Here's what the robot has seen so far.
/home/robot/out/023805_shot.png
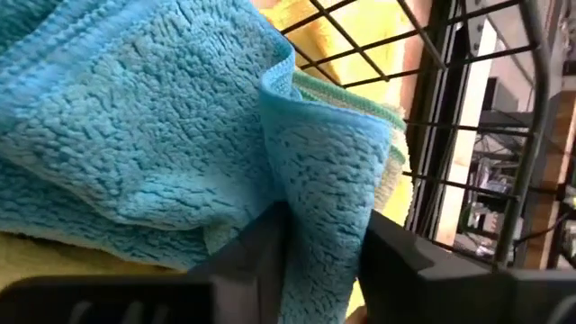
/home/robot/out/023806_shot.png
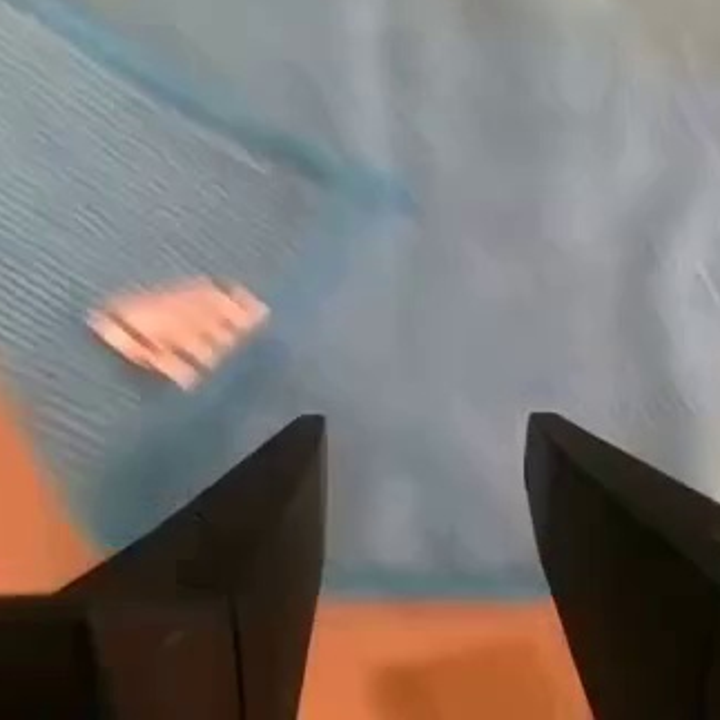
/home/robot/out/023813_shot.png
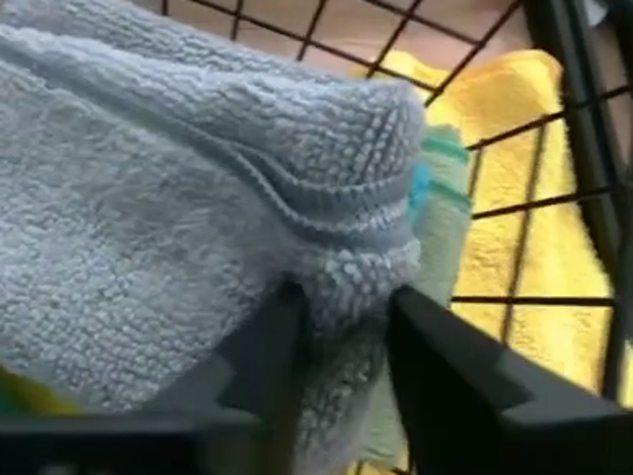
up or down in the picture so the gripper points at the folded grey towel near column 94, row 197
Up.
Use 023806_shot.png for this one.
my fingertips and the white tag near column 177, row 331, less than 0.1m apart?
Yes.
